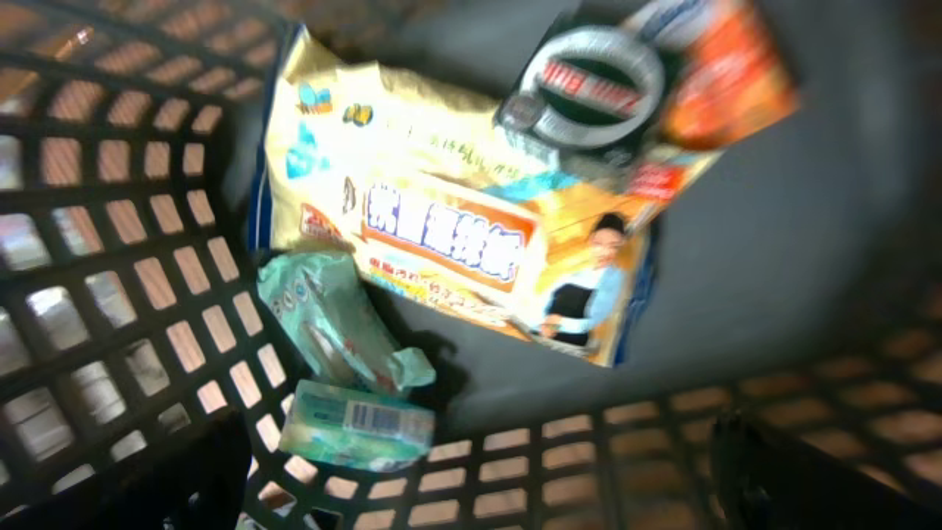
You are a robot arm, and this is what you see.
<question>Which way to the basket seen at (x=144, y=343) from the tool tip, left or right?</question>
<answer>left</answer>
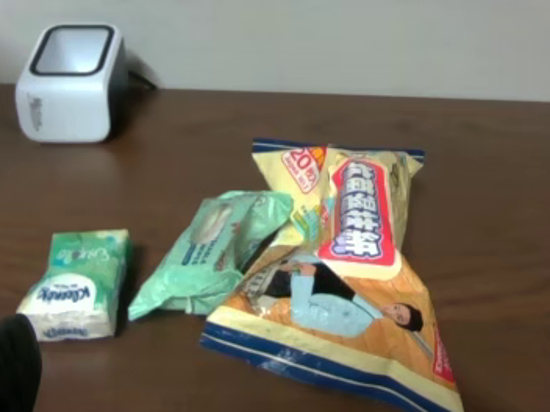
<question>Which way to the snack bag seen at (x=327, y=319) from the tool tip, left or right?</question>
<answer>right</answer>
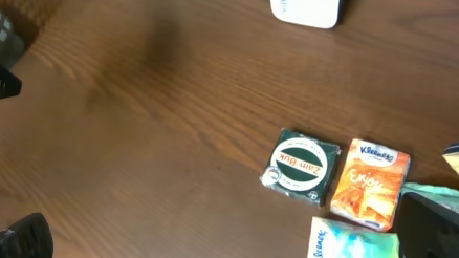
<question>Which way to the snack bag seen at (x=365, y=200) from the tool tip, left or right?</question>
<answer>right</answer>
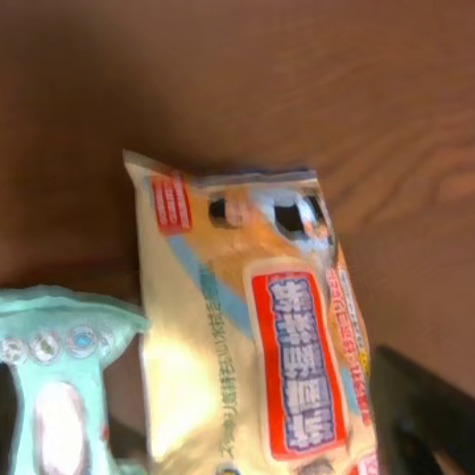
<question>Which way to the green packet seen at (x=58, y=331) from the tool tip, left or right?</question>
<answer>left</answer>
